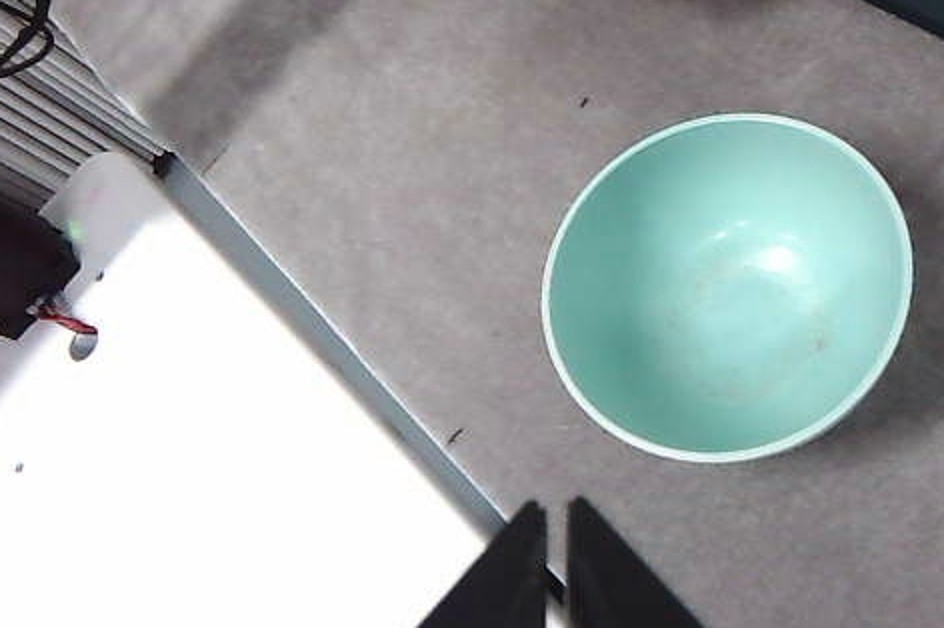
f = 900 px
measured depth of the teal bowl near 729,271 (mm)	343
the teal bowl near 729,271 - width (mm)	120
